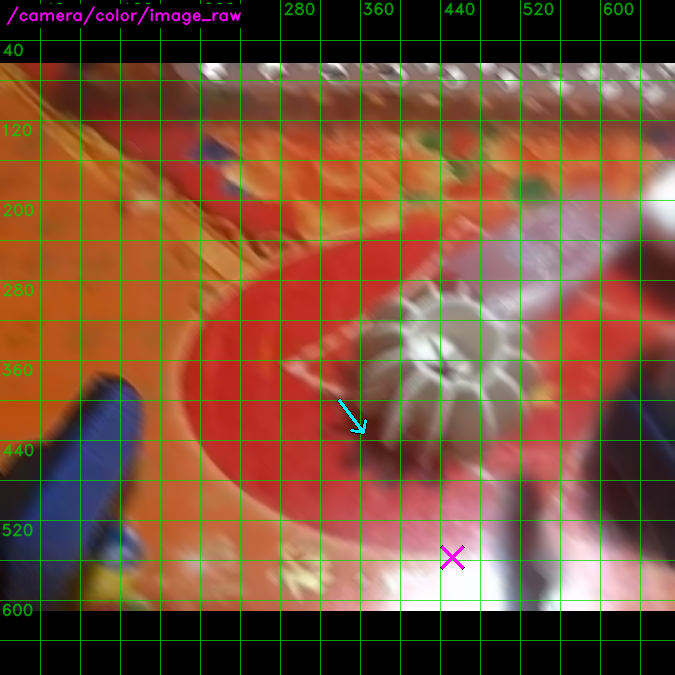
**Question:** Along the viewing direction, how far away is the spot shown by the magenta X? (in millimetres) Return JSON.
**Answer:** {"answer_mm": 136}

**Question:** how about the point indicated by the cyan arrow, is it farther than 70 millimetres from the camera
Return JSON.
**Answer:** {"answer": true}

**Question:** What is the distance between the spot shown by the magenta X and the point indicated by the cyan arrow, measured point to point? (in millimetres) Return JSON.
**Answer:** {"answer_mm": 40}

